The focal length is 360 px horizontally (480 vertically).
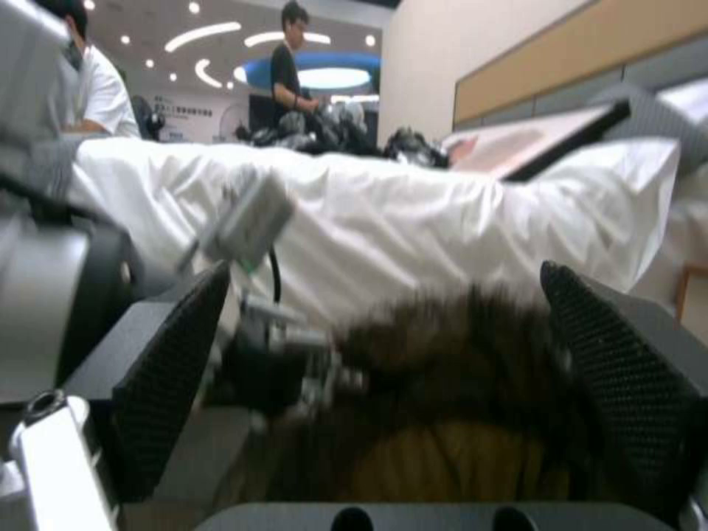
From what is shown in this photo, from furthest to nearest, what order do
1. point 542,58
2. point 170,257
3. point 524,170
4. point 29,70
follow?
1. point 542,58
2. point 524,170
3. point 170,257
4. point 29,70

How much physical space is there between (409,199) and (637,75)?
3.653 feet

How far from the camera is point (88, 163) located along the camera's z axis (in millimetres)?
563

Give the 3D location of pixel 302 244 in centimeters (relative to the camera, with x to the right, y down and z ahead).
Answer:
(-8.2, -2.6, 56.2)

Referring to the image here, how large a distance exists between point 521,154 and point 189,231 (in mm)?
709

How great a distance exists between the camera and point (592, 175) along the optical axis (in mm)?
672

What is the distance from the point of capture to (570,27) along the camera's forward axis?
146.0 centimetres

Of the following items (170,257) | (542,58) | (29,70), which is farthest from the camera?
(542,58)

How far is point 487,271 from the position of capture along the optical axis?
2.020 feet

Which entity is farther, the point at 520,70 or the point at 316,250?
the point at 520,70

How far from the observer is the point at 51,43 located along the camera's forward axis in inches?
11.13

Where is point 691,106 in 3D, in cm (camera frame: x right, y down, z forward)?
(81.5, -29.2, 86.4)

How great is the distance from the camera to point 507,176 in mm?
746

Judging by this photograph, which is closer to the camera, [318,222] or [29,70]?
[29,70]

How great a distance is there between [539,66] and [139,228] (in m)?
1.712

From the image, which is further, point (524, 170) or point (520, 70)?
point (520, 70)

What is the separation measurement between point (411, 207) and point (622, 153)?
1.385 ft

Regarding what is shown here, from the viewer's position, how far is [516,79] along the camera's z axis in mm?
1754

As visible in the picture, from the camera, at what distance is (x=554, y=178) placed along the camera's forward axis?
71.1 cm

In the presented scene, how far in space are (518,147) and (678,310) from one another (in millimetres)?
435

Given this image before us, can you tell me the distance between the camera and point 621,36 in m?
1.254

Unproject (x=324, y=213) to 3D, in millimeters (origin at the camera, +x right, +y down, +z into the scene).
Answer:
(-49, -64, 576)

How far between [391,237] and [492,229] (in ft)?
0.593
